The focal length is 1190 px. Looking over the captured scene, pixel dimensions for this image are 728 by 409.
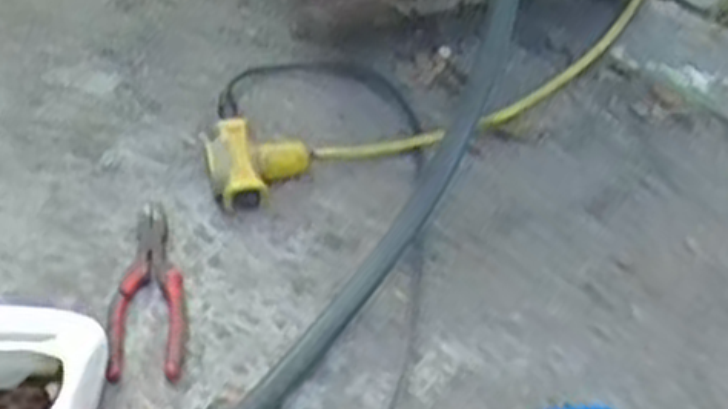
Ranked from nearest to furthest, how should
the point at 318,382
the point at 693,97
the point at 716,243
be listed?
the point at 318,382 → the point at 716,243 → the point at 693,97

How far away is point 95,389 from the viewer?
914 millimetres

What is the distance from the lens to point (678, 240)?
1.061 meters

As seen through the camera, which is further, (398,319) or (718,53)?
(718,53)

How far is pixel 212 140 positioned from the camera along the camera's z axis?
1.091 metres

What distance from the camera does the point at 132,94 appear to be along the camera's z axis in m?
1.164

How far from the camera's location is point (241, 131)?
1.078 metres

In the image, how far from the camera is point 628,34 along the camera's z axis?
3.930 ft

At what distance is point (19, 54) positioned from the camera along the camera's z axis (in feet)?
3.957

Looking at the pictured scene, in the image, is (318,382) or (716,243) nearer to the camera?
(318,382)

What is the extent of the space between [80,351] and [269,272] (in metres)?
0.195

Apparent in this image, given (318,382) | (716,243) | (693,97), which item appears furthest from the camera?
(693,97)

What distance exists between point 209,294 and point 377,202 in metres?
0.177

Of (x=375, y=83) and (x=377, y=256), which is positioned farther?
(x=375, y=83)

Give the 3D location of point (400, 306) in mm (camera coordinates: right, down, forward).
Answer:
(30, 85, 1006)

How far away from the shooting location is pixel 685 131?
113.6 centimetres

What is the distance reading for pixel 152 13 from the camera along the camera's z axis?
4.068 ft

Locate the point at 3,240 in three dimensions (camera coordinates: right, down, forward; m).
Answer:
(-0.324, 0.033, 1.048)

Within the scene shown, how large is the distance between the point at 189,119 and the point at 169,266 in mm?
178

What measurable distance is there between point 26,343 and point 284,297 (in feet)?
0.727

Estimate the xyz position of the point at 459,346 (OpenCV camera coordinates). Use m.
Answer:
(0.077, 0.115, 0.984)

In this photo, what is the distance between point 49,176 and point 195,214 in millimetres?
152

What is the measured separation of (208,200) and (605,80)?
0.406 meters
